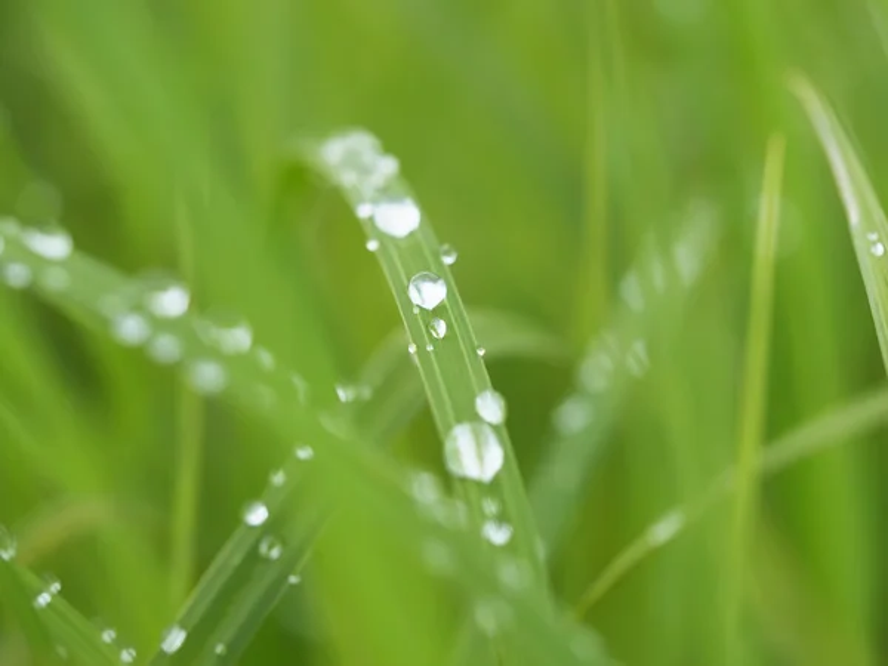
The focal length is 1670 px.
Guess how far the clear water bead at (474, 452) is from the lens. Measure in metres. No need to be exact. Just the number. 0.10
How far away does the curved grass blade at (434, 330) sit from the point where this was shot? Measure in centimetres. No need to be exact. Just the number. 11
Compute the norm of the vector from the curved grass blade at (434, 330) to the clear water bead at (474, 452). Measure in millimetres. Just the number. 9
